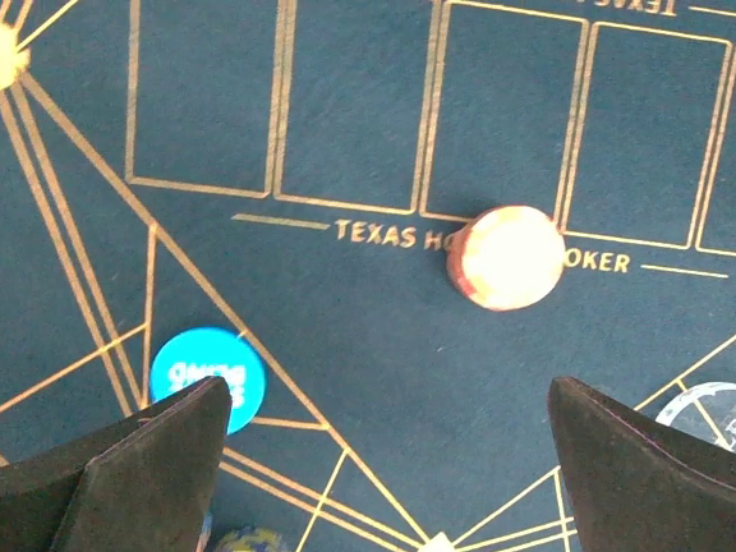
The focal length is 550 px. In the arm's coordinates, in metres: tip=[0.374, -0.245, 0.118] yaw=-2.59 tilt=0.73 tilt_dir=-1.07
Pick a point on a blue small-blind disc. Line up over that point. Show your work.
Blue small-blind disc: pixel (203, 352)
Going straight down, the gripper lands at: (385, 321)
Error right in the picture ≈ -0.081 m
Error up in the picture ≈ -0.013 m
Picture right, in the arm's axes = (cos(yaw), sin(yaw)) = (cos(-2.59), sin(-2.59)) = (-0.852, -0.524)
Picture up, in the arm's axes = (-sin(yaw), cos(yaw)) = (0.524, -0.852)
Move = error right × picture right + error up × picture up = -0.081 × (-0.852, -0.524) + (-0.013) × (0.524, -0.852) = (0.062, 0.054) m
Goal = tip + move = (0.374, -0.245) + (0.062, 0.054) = (0.436, -0.191) m
Distance to move = √(0.062² + 0.054²) = 0.082 m
Already lined up (within 0.02 m)? 0.082 ≥ 0.02, so no
